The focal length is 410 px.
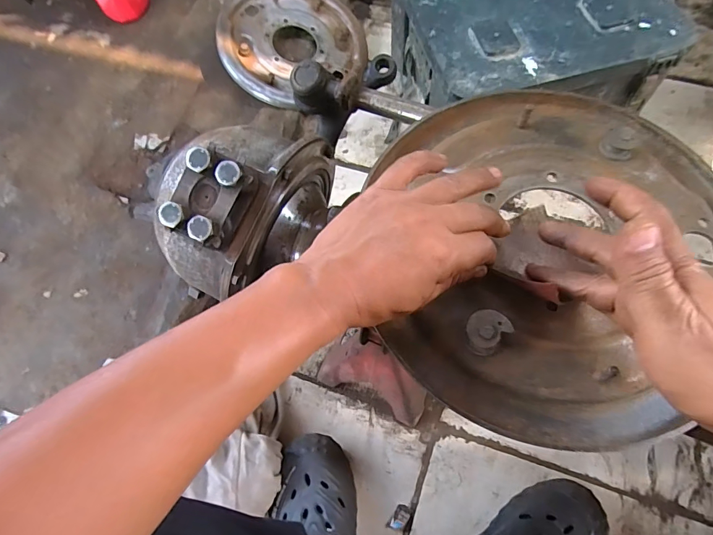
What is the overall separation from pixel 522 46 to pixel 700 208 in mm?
386

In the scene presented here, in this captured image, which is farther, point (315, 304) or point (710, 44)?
point (710, 44)

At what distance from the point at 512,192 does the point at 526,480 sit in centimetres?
44.6

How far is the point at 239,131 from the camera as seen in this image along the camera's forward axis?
0.37 metres

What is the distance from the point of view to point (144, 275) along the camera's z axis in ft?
2.36

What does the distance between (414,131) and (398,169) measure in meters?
0.13

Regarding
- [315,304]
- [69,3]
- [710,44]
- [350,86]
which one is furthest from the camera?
[69,3]

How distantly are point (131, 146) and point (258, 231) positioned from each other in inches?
25.26

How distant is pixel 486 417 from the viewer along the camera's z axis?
273 mm

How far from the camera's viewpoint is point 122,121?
844 mm

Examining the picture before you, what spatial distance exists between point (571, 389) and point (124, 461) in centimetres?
25.7

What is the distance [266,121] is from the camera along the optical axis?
822mm

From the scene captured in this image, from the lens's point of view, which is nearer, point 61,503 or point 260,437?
point 61,503

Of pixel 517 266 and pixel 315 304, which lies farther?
pixel 517 266

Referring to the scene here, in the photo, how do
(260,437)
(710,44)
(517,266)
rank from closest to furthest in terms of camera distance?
1. (517,266)
2. (260,437)
3. (710,44)

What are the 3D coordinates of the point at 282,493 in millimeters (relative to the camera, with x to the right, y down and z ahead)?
(-97, 301, 539)

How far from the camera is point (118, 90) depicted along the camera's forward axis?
0.86 meters

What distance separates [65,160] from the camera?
2.686 ft

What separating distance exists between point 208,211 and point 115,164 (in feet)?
2.07

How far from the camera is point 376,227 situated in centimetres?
24.8

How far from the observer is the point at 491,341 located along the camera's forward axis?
0.877 feet

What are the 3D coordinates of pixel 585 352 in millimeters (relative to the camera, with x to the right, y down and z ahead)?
(156, 58, 271)

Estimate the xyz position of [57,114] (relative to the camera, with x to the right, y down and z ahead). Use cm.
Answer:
(-58.8, -29.9, 86.1)
